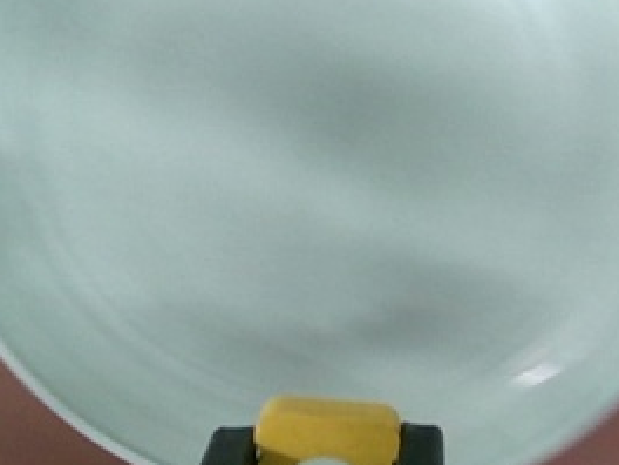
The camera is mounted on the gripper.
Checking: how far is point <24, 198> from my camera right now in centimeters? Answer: 24.5
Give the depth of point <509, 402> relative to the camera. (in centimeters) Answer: 24.3
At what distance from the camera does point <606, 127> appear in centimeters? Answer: 22.4
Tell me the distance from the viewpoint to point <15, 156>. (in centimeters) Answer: 24.1
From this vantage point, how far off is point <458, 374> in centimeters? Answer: 25.1
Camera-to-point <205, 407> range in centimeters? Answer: 25.8
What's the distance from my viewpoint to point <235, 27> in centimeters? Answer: 22.9
